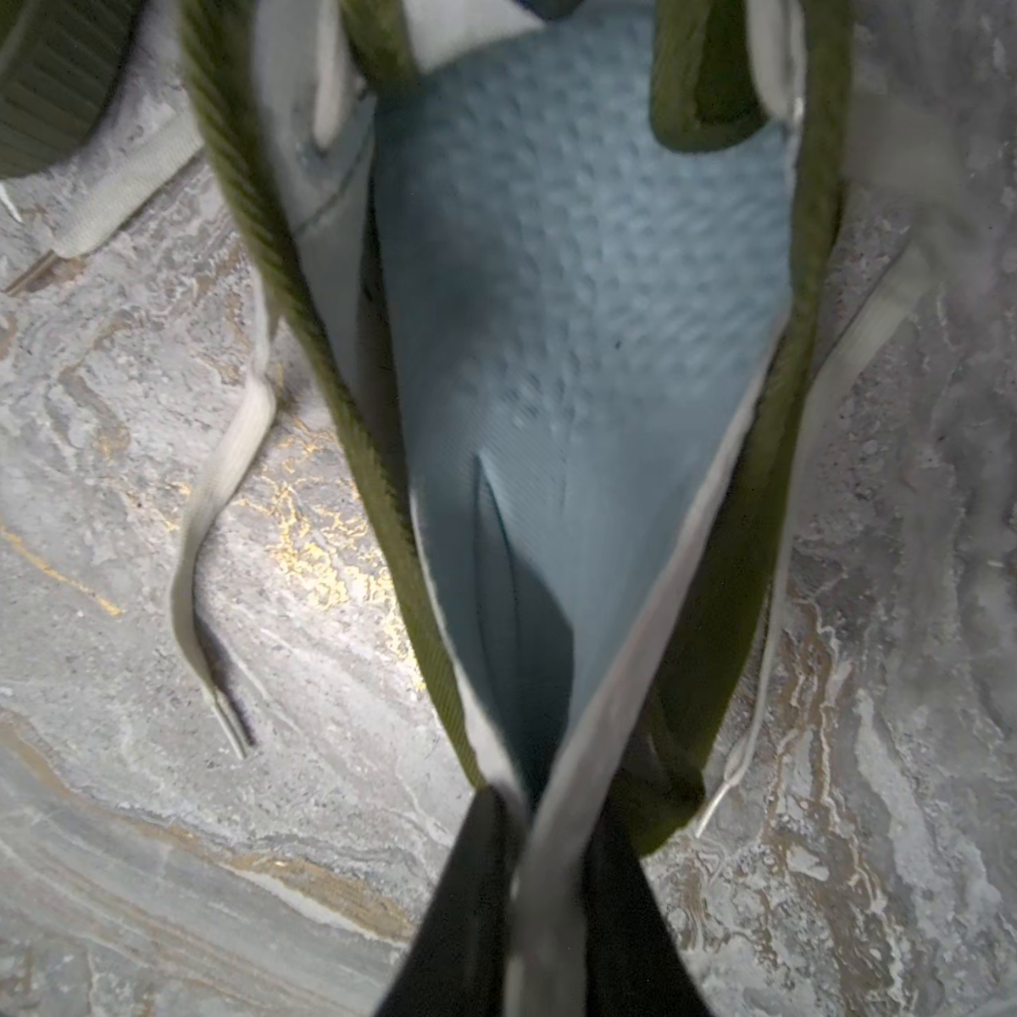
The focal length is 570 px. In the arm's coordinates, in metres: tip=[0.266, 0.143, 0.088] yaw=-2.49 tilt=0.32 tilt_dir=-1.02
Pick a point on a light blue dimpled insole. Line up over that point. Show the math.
Light blue dimpled insole: at (586, 256)
Where the gripper would land: (550, 822)
Offset right in the picture ≈ 0.008 m
Offset up in the picture ≈ 0.092 m
Picture right, in the arm's axes = (cos(yaw), sin(yaw)) = (cos(-2.49), sin(-2.49)) = (-0.795, -0.606)
Picture up, in the arm's axes = (-sin(yaw), cos(yaw)) = (0.606, -0.795)
Move = offset right × picture right + offset up × picture up = 0.008 × (-0.795, -0.606) + 0.092 × (0.606, -0.795) = (0.049, -0.078) m
Goal = tip + move = (0.266, 0.143) + (0.049, -0.078) = (0.315, 0.065) m
Distance to move = √(0.049² + (-0.078)²) = 0.092 m
Lined up before the move (within 0.02 m)? 0.092 ≥ 0.02, so no
